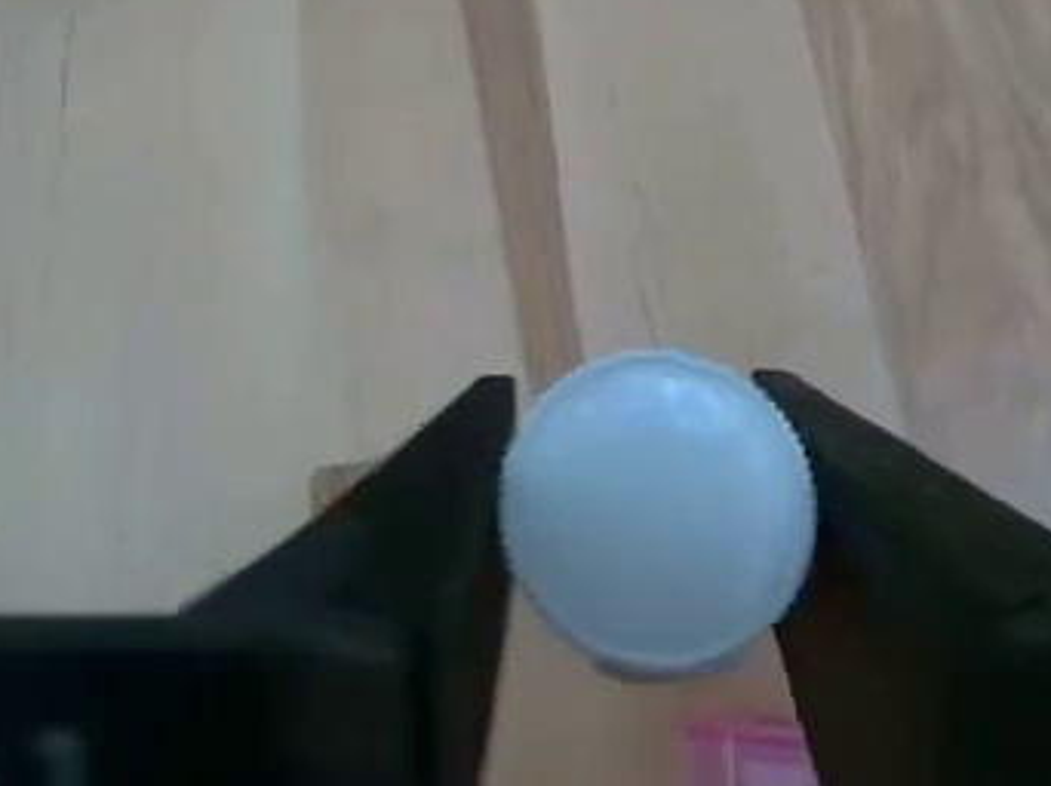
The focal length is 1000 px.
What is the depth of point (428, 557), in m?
0.07
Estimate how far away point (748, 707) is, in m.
0.13
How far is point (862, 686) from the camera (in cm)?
7.5
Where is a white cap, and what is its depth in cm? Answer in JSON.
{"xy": [656, 468], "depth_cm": 7.9}
